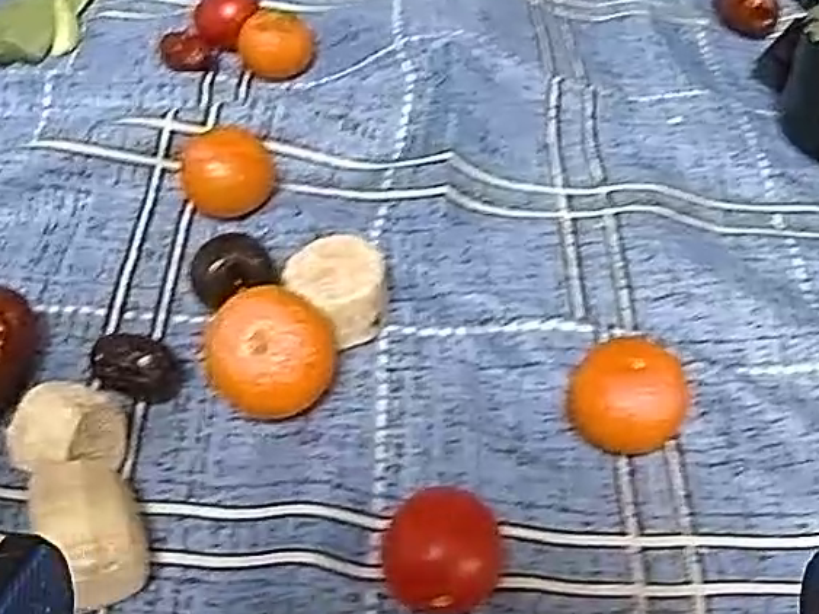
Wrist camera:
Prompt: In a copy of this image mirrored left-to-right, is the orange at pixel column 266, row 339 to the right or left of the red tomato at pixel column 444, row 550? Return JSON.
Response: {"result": "right"}

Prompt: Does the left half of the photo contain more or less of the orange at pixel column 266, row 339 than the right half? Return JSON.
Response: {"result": "more"}

